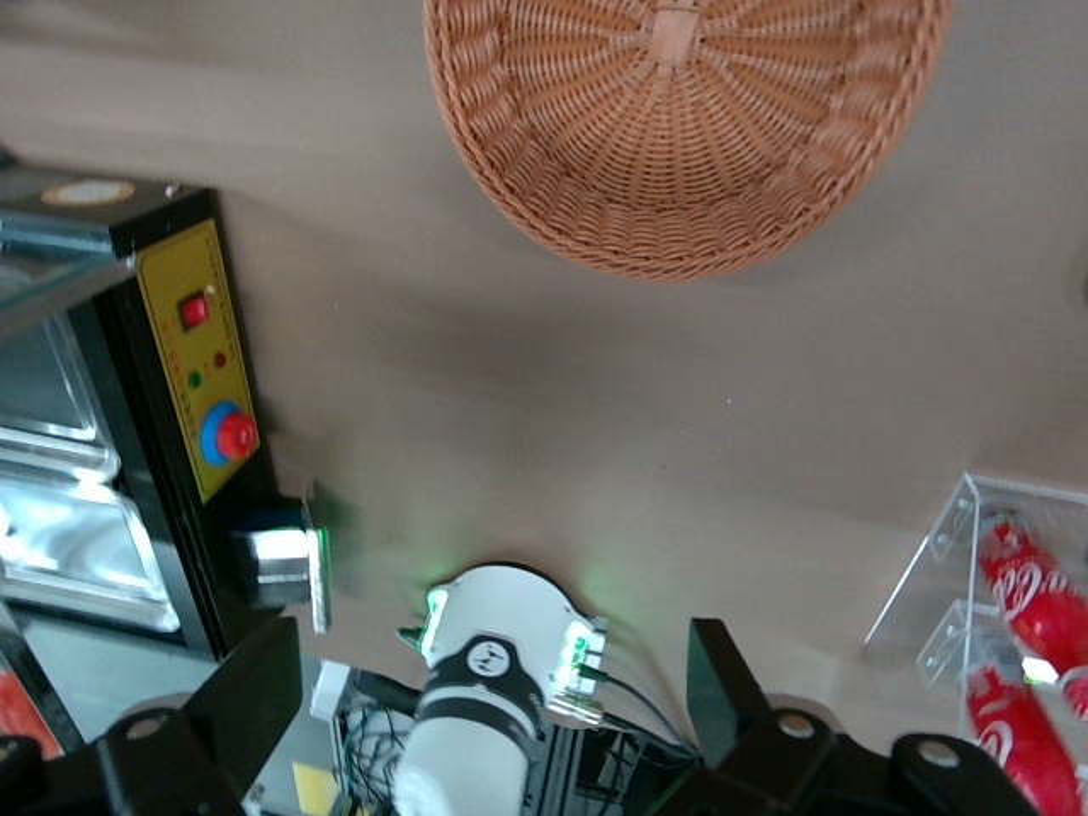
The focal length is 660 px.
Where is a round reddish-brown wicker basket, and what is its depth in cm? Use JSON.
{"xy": [667, 140], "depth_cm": 44.0}
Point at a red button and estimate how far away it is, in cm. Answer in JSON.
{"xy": [235, 437], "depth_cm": 58.6}
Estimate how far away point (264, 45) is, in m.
0.475
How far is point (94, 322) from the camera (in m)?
0.465
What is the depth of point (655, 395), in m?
0.566
